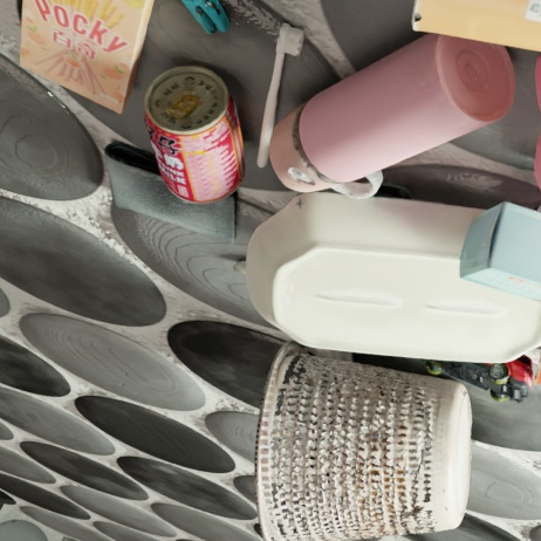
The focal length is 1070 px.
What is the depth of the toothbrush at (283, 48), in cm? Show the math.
Edge pixels: (294, 26), (259, 168)
Real size across the line of sight ≈ 10.6 cm
Apparent size = sqrt((294 - 259)^2 + (168 - 26)^2) = 146 px
Depth = focal length * real size / apparent size = 1070 * 10.6 / 146 = 77.7 cm
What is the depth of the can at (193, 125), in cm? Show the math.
Edge pixels: (177, 66), (214, 201)
Real size across the line of sight ≈ 10.4 cm
Apparent size = sqrt((214 - 177)^2 + (201 - 66)^2) = 140 px
Depth = focal length * real size / apparent size = 1070 * 10.4 / 140 = 79.5 cm
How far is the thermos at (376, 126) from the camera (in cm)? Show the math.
Edge pixels: (280, 182), (507, 48)
Real size across the line of sight ≈ 17.4 cm
Apparent size = sqrt((507 - 280)^2 + (182 - 48)^2) = 264 px
Depth = focal length * real size / apparent size = 1070 * 17.4 / 264 = 70.5 cm
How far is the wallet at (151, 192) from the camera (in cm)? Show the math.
Edge pixels: (106, 170), (237, 214)
Real size across the line of sight ≈ 12.3 cm
Apparent size = sqrt((237 - 106)^2 + (214 - 170)^2) = 138 px
Depth = focal length * real size / apparent size = 1070 * 12.3 / 138 = 95.4 cm
